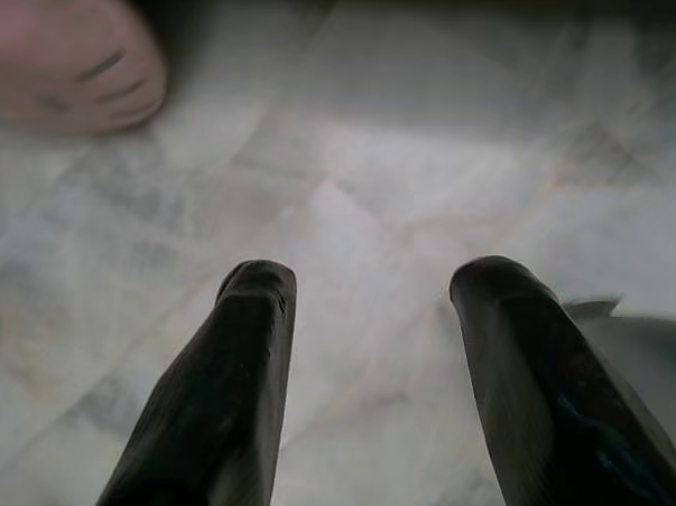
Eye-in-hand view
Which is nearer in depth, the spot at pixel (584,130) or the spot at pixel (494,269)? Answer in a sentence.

The spot at pixel (494,269) is closest.

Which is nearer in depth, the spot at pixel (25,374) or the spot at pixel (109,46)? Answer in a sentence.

The spot at pixel (109,46) is closest.

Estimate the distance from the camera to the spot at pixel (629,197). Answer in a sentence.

It's roughly 59.7 cm from the lens.

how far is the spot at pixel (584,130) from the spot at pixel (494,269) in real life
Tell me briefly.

62.9 cm

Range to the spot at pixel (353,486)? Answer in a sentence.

It's roughly 64.8 cm from the lens.

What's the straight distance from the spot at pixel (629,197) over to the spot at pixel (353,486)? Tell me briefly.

Somewhere around 55.1 cm.

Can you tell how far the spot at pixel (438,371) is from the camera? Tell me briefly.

Estimated at 63.1 cm.

